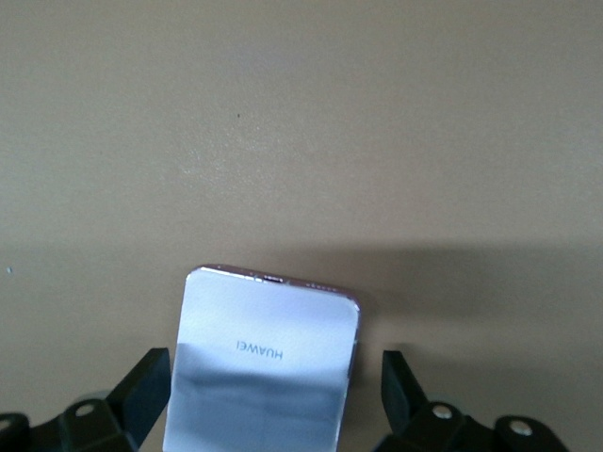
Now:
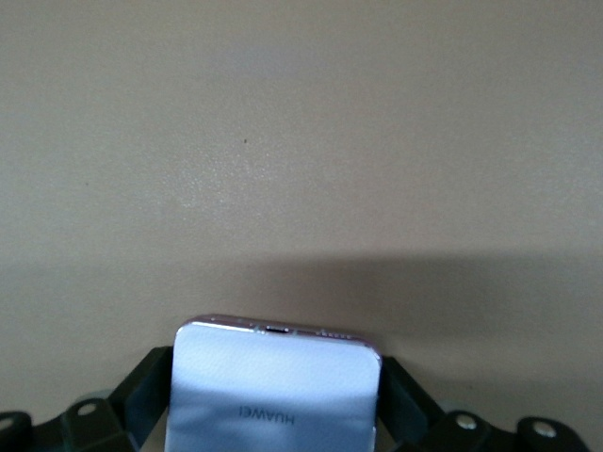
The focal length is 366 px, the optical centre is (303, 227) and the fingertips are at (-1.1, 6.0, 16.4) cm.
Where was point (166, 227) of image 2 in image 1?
[169, 191]
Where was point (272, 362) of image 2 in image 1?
[267, 306]
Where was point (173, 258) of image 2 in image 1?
[175, 218]
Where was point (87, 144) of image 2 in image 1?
[100, 117]
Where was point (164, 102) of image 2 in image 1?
[167, 80]
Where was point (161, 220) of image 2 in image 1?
[165, 185]
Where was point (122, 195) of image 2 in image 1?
[131, 162]
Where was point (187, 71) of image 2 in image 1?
[188, 52]
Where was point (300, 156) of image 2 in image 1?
[286, 130]
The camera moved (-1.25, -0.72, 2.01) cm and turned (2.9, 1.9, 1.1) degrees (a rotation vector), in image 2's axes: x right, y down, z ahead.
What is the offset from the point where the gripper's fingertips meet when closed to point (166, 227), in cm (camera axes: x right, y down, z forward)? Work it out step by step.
Match in image 1: (169, 191)
Lens distortion: small
Without the rotation = (169, 191) rotated by (-2.9, -1.9, -1.1) degrees = (155, 212)
Parallax in y = 212 - 227 = -15 px
Pixels from centre = 212 - 227 = -15 px
Depth = (focal length · move down - pixels from centre · move ahead) / parallax = (366 · (-0.72) - (-15) · 2.01) / (-15) = (-263.52 - (-30.15)) / (-15) = -233.37 / (-15) = 15.6 cm
Right of the camera = (x - centre x) · depth / focal length = (166 - 303) · 15.6 / 366 = -5.8 cm
Down from the camera = (y - centre y) · depth / focal length = (227 - 227) · 15.6 / 366 = 0.0 cm
Offset = (right, down, depth) - fingertips = (-5.8, 0.0, 15.6) - (-1.1, 6.0, 16.4) = (-4.7, -6.0, -0.8) cm
If I closed now, would that point be between the fingertips? no
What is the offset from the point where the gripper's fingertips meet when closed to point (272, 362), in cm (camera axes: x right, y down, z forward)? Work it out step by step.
Match in image 1: (267, 306)
Lens distortion: small
Without the rotation = (267, 306) rotated by (-2.9, -1.9, -1.1) degrees = (256, 327)
Parallax in y = 327 - 362 = -35 px
Pixels from centre = 327 - 227 = 100 px
Depth = (focal length · move down - pixels from centre · move ahead) / parallax = (366 · (-0.72) - 100 · 2.01) / (-35) = (-263.52 - 201) / (-35) = -464.52 / (-35) = 13.3 cm
Right of the camera = (x - centre x) · depth / focal length = (272 - 303) · 13.3 / 366 = -1.1 cm
Down from the camera = (y - centre y) · depth / focal length = (362 - 227) · 13.3 / 366 = 4.9 cm
Offset = (right, down, depth) - fingertips = (-1.1, 4.9, 13.3) - (-1.1, 6.0, 16.4) = (0.0, -1.1, -3.1) cm
If I closed now, would that point be between the fingertips? maybe
